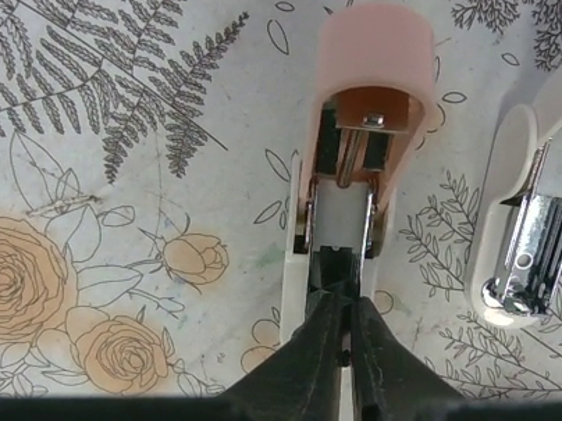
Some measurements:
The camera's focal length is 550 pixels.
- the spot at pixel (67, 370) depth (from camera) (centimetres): 17.5
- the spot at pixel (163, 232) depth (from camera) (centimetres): 16.6
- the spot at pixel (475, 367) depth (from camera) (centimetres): 17.0
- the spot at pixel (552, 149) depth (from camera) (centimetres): 13.6
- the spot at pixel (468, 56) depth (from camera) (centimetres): 15.3
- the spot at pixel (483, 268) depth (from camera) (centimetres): 15.5
